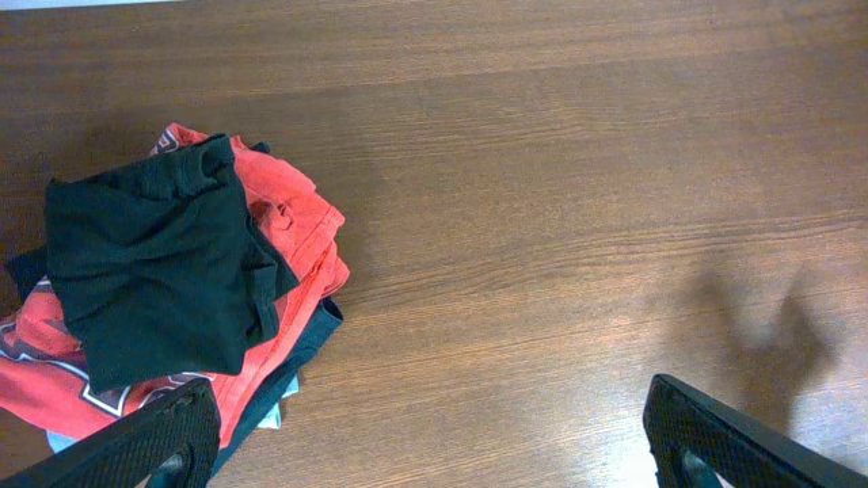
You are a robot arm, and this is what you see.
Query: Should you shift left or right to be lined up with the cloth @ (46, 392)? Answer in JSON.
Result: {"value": "left"}
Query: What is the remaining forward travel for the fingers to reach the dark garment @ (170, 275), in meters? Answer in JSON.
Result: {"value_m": 0.20}
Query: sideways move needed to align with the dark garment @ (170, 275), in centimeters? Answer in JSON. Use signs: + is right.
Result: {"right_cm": -19}
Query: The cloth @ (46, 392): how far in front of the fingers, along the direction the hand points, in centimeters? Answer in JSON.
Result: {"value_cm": 15}
